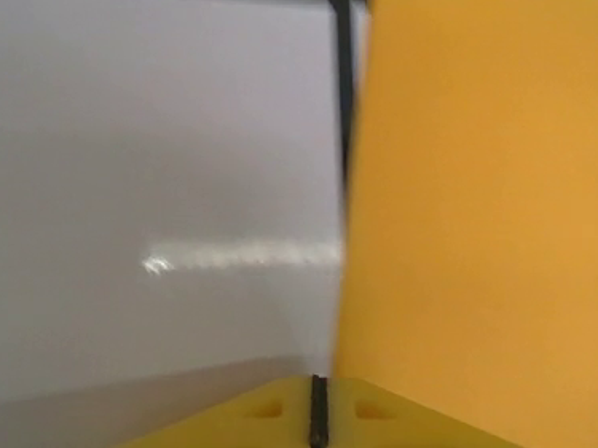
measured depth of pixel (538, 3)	4.6 in
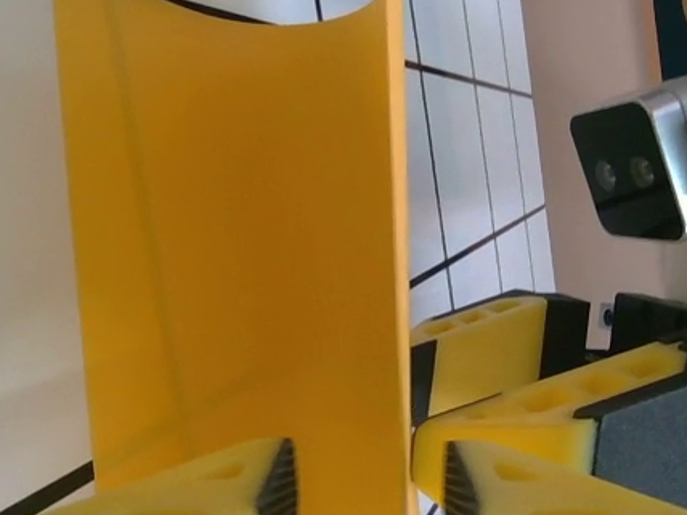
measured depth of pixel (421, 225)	11.8 in
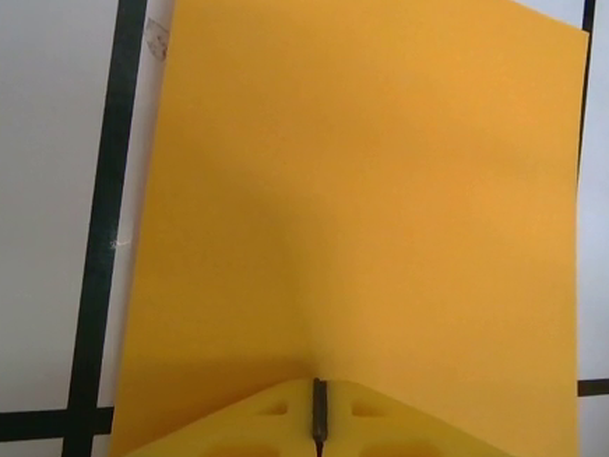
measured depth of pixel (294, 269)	3.7 in
